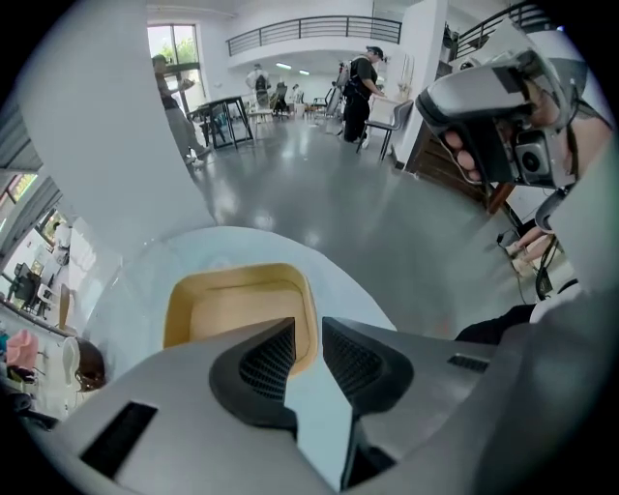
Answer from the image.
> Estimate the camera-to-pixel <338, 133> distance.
2.1 meters
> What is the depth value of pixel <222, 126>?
2.2 meters
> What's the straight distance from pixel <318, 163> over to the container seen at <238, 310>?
1.6 meters
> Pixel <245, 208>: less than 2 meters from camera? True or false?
true
